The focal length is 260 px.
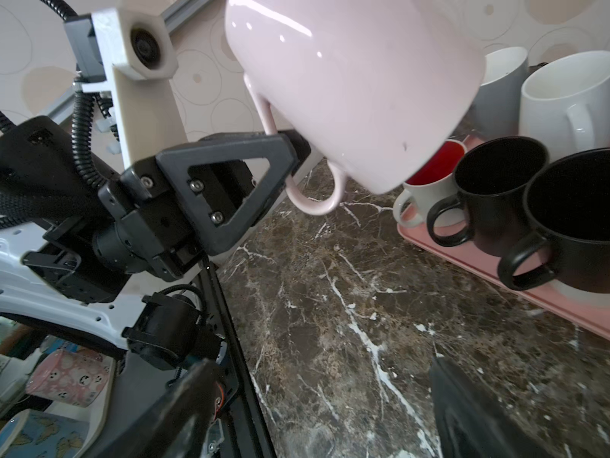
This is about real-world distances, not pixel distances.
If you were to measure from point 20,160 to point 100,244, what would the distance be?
7.3 centimetres

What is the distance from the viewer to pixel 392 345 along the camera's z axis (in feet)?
0.976

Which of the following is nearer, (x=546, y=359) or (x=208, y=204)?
(x=208, y=204)

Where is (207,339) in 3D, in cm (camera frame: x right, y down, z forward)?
(-15.7, 16.9, 43.6)

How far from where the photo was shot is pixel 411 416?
24.7 centimetres

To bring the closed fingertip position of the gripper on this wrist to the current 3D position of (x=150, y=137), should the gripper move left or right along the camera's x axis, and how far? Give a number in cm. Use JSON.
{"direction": "left", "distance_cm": 10.2}

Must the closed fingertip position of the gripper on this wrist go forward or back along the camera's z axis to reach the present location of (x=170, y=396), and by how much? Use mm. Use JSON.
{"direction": "back", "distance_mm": 17}

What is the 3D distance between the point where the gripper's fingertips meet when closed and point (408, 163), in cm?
8.8

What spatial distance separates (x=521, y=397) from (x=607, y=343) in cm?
8.0

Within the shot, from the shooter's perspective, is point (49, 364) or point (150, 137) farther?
point (49, 364)

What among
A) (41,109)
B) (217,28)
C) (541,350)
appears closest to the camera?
(541,350)

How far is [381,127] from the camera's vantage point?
4.15 inches

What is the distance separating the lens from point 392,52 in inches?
3.74

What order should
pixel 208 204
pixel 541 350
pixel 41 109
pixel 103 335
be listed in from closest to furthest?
pixel 208 204, pixel 541 350, pixel 103 335, pixel 41 109

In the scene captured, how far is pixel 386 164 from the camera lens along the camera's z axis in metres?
0.114

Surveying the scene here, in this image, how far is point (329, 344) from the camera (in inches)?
13.80

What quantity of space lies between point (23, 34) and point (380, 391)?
2.509 feet

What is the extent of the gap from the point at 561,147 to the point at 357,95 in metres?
0.333

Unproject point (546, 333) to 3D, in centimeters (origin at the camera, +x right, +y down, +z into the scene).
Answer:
(22.2, 8.9, 22.0)

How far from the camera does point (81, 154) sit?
0.606ft

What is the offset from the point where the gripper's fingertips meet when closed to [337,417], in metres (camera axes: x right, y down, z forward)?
(0.033, 0.149, 0.193)

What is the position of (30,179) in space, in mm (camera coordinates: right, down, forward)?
(-175, -30, 177)

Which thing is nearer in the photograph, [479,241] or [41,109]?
[479,241]

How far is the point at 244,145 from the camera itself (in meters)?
0.141

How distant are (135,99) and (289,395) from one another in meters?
0.342

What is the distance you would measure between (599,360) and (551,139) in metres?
0.225

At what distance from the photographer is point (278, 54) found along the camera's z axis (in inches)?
4.20
